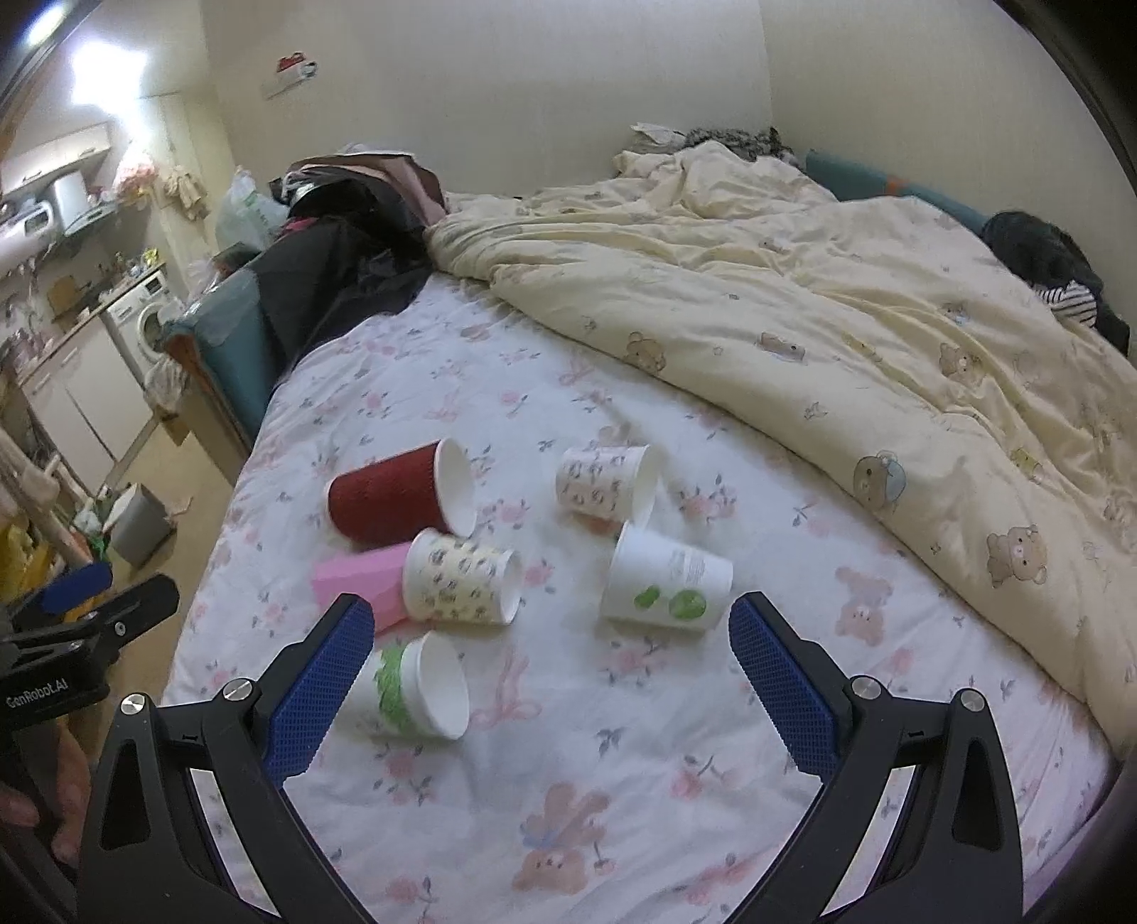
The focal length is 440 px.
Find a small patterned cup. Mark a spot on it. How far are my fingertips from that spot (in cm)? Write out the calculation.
Where the fingertips would meet: at (554, 593), depth: about 12.9 cm
Small patterned cup: at (603, 480), depth: about 34.1 cm
Ahead = object depth - fingertip depth = 34.1 - 12.9 = 21.2 cm
Right of the fingertips: about 4.0 cm
Down from the fingertips: about -3.0 cm
Distance = sqrt(ahead^2 + right^2 + down^2) = sqrt(21.2^2 + 4.0^2 + (-3.0)^2) = 21.8 cm
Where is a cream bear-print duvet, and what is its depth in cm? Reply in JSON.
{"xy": [816, 320], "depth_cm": 42.7}
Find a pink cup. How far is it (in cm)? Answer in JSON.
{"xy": [359, 580], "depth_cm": 29.2}
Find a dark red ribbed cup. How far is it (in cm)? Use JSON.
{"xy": [388, 503], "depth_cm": 33.9}
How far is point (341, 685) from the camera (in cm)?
8.9
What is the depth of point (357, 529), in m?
0.354
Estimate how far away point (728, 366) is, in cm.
39.8
